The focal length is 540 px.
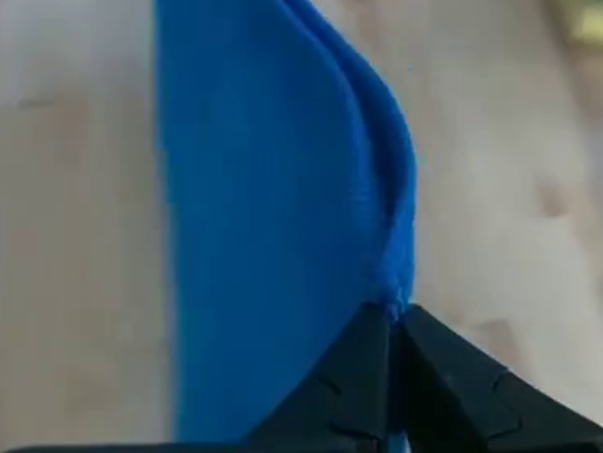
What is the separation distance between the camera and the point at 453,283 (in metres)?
0.244

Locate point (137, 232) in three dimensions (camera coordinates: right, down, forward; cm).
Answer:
(-7.2, 0.3, 24.8)

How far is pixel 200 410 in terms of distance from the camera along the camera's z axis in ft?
0.707

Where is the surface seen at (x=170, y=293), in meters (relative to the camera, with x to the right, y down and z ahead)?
(-0.056, 0.029, 0.239)

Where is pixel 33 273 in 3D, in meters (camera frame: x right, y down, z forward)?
(-0.114, 0.020, 0.240)

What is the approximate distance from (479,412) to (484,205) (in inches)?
8.26

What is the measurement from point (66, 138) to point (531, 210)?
0.226m

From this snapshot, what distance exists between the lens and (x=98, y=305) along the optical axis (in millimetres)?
236

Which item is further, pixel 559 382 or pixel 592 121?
pixel 592 121

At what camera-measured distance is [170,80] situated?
269 millimetres

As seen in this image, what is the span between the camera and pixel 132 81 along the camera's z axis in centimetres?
27.7

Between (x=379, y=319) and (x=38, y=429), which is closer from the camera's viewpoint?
(x=379, y=319)

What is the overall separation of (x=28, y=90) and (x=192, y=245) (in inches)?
4.60

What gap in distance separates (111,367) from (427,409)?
0.584ft

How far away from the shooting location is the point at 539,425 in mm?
59

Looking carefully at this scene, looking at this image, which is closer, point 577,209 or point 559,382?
point 559,382

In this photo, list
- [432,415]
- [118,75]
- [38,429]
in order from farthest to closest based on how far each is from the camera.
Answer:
[118,75], [38,429], [432,415]

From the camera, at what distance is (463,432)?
2.55 inches

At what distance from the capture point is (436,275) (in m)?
0.245

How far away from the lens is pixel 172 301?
23.8 cm

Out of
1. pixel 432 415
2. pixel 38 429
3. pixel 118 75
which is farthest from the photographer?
pixel 118 75

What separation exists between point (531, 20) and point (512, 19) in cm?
1.1

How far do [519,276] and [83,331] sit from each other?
0.195 metres
